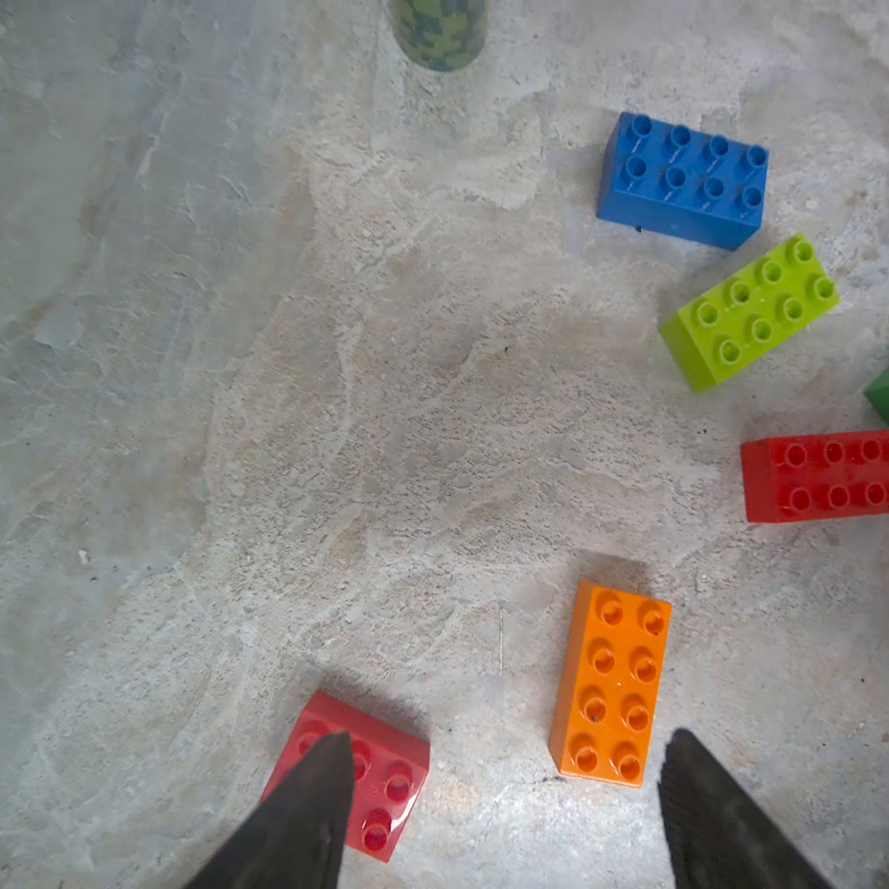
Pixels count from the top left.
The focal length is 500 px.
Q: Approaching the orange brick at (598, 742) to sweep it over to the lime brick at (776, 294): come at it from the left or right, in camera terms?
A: left
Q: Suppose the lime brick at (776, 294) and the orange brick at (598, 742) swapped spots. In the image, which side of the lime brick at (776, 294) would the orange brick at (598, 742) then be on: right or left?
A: right
